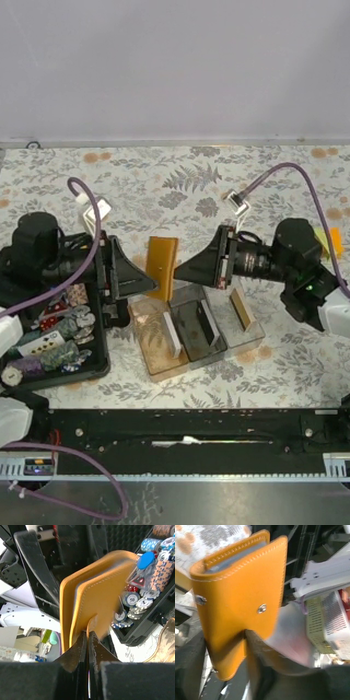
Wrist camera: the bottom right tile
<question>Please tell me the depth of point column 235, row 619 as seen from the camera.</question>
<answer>I'd estimate 12.3 cm.</answer>
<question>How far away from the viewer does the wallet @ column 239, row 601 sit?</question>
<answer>Maybe 11.6 cm.</answer>
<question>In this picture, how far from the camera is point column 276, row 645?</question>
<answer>It's roughly 67.0 cm from the lens.</answer>
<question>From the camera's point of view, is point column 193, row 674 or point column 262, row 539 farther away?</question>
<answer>Farther: point column 262, row 539</answer>
